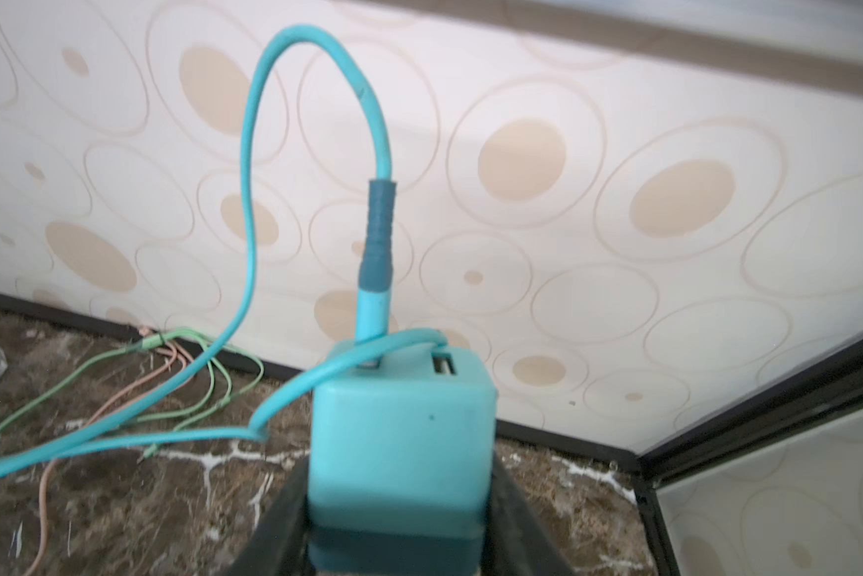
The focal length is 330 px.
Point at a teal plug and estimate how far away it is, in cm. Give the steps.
Location: (403, 418)
Opposite edges: (311, 454), (491, 466)
Span in the image = √((491 - 311)² + (466 - 454)²) = 180 px
Physical span ≈ 3.8 cm
Distance from the camera = focal length × physical span / span in the image = 330 × 3.8 / 180 = 7.0 cm
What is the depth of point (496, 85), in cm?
20.7
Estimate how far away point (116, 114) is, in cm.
27.4
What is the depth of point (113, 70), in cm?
24.9
